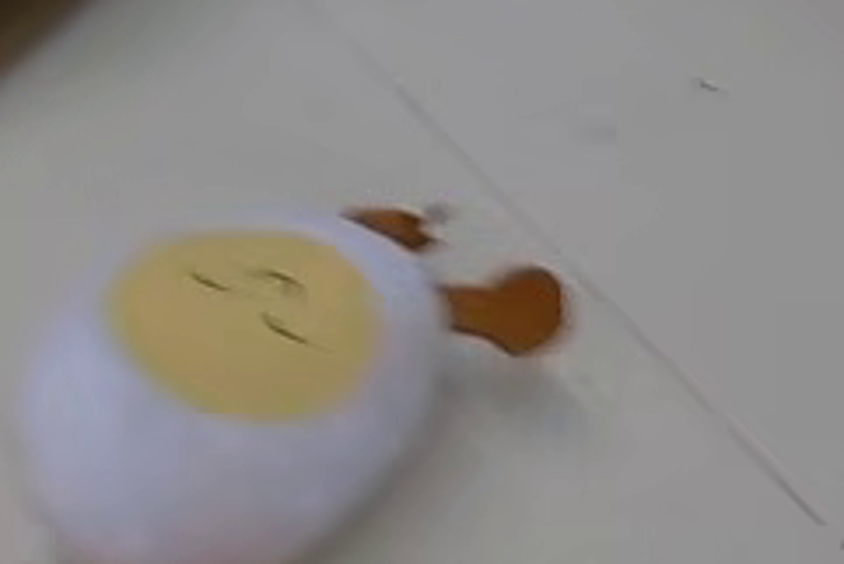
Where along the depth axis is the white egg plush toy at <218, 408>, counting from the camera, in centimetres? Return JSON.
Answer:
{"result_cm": 23.2}
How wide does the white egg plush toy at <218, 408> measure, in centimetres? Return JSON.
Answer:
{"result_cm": 6.0}
